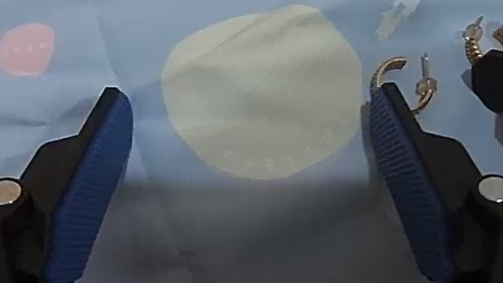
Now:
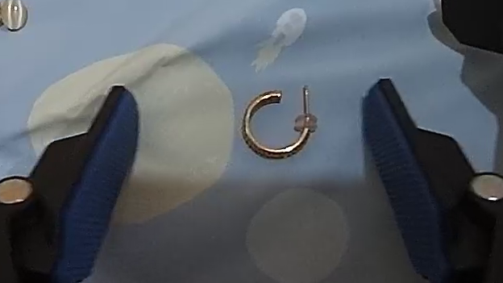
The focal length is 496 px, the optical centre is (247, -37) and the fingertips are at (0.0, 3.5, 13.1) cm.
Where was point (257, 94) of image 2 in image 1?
[384, 58]
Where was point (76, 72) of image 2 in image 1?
[205, 28]
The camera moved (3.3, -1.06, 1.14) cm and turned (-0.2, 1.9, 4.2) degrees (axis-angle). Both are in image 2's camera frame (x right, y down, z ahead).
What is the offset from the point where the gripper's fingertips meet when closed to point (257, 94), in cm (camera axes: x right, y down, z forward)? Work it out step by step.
Match in image 1: (384, 58)
Lens distortion: small
Without the rotation = (384, 58) rotated by (0.2, -1.9, -4.2) degrees = (373, 46)
Shift in x = 373 - 257 = 116 px
Pixels from centre = 373 - 247 = 126 px
Depth = (focal length · move right - pixels from centre · move ahead) / shift = (496 · 3.3 - 126 · 1.14) / 116 = (1636.8 - 143.64) / 116 = 1493.16 / 116 = 12.9 cm
Right of the camera = (x - centre x) · depth / focal length = (257 - 247) · 12.9 / 496 = 0.3 cm
Down from the camera = (y - centre y) · depth / focal length = (94 - (-37)) · 12.9 / 496 = 3.4 cm
Offset = (right, down, depth) - fingertips = (0.3, 3.4, 12.9) - (0.0, 3.5, 13.1) = (0.3, -0.1, -0.2) cm
Would the fingertips close on that exact spot? yes
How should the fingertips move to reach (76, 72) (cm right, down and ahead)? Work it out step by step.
Match in image 1: (205, 28)
Lens distortion: too large to triangulate
Depth ≈ 13.0 cm
Right of the camera ≈ -4.8 cm
Down from the camera ≈ 3.0 cm
Offset = (right, down, depth) - fingertips = (-4.8, 3.0, 13.0) - (0.0, 3.5, 13.1) = (-4.8, -0.5, -0.1) cm
Would the fingertips close on that exact spot? maybe
